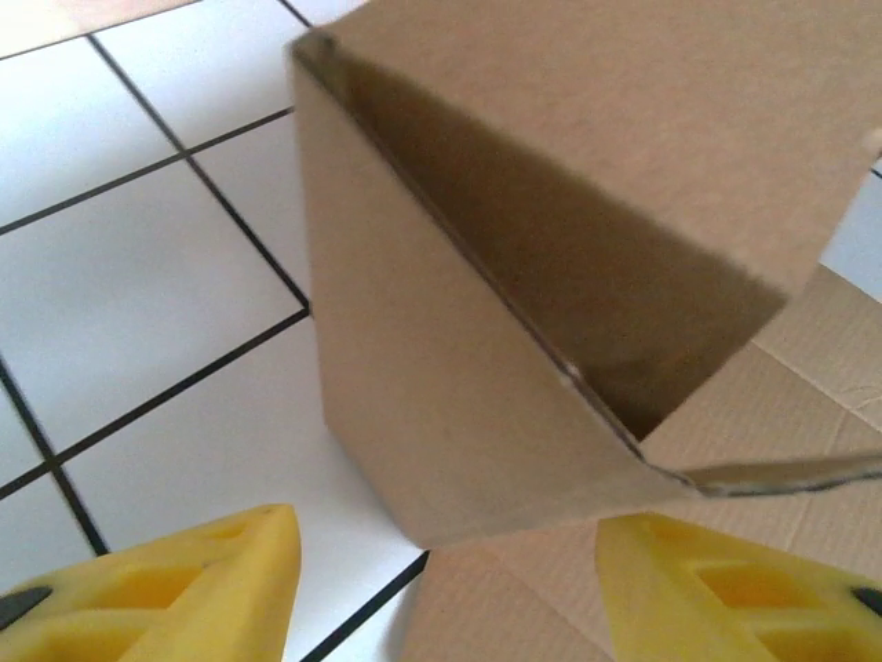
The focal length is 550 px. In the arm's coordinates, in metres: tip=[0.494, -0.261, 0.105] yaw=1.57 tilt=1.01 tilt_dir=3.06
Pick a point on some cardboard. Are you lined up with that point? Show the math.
Cardboard: pixel (32, 24)
Spot straight below the gripper: (404, 592)
Error right in the image ≈ -0.188 m
Error up in the image ≈ 0.237 m
Image right, in the arm's axes = (cos(yaw), sin(yaw)) = (cos(1.57), sin(1.57)) = (0.001, 1.000)
Image up, in the arm's axes = (-sin(yaw), cos(yaw)) = (-1.000, 0.001)
Move = error right · image right + error up · image up = -0.188 · (0.001, 1.000) + 0.237 · (-1.000, 0.001) = (-0.237, -0.188) m
New position = tip + move = (0.494, -0.261) + (-0.237, -0.188) = (0.257, -0.449) m
Length of the move = √((-0.237)² + (-0.188)²) = 0.303 m
Lined up (within 0.02 m)? 0.303 ≥ 0.02, so no
